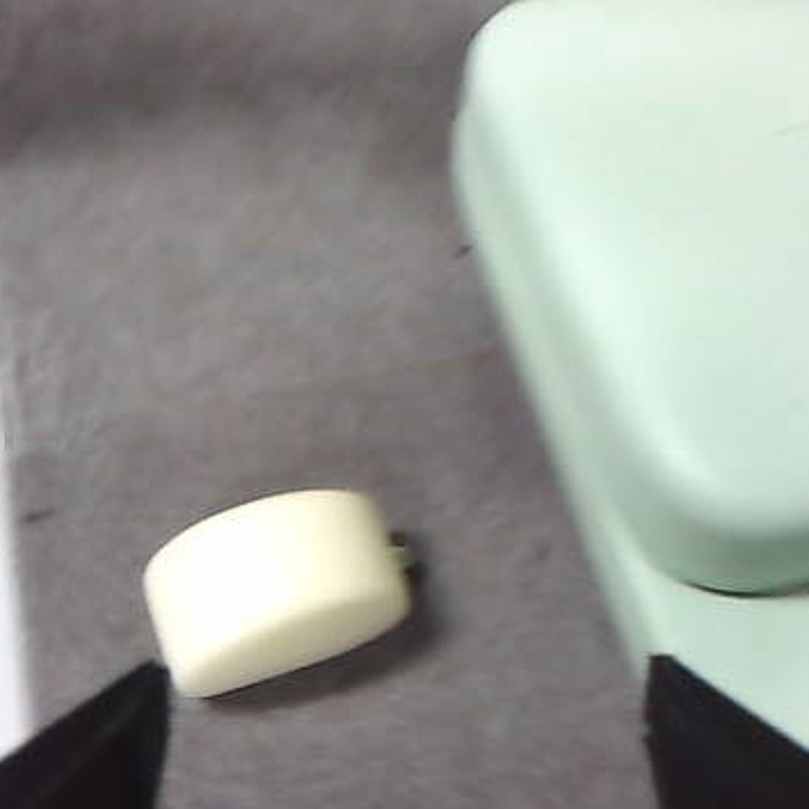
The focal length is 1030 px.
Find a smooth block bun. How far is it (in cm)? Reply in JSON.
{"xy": [279, 586], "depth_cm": 24.3}
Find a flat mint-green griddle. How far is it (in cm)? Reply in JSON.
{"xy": [753, 247], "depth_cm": 22.4}
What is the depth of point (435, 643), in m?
0.272
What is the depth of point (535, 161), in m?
0.238
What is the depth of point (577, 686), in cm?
26.7
